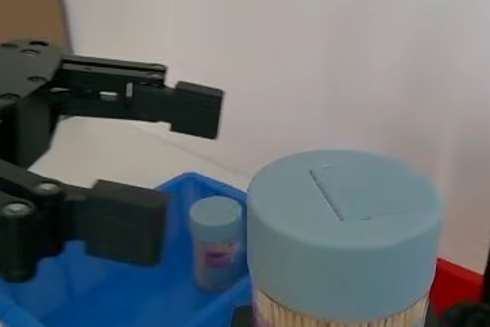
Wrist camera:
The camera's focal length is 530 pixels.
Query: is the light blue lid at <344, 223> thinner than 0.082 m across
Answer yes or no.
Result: yes
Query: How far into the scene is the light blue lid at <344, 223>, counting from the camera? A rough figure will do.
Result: approx. 11 cm
